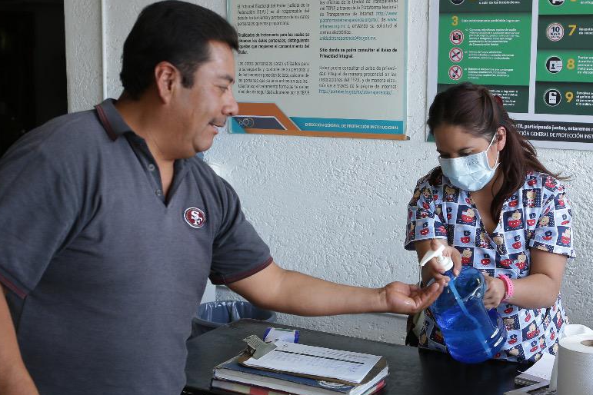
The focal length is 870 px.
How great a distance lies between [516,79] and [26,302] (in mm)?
2166

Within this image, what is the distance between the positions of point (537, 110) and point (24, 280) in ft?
7.21

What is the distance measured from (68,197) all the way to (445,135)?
117cm

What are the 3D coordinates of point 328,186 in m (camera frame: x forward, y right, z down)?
(3.67, 0.14, -0.05)

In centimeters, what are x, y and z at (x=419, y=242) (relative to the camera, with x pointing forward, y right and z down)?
(243, 35, 13)

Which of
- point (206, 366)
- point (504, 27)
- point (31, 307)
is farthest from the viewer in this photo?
point (504, 27)

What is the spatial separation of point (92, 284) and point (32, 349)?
16cm

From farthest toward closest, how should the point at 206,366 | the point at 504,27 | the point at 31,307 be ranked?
the point at 504,27, the point at 206,366, the point at 31,307

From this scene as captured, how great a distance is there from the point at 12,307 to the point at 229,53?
2.01 feet

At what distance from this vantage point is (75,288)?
155 cm

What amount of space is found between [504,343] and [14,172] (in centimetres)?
143

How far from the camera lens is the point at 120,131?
5.24ft

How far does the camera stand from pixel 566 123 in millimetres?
3106

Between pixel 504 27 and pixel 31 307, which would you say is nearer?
pixel 31 307

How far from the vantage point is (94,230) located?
153cm

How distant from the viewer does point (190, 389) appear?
212 centimetres

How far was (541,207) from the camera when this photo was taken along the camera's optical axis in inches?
92.7

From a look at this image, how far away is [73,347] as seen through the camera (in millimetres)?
1574

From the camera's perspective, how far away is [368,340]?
2.47 meters

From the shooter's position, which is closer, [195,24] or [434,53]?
[195,24]

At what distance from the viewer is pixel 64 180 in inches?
58.9

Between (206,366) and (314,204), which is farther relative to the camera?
(314,204)

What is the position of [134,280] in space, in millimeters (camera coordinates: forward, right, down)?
(1586, -294, 150)
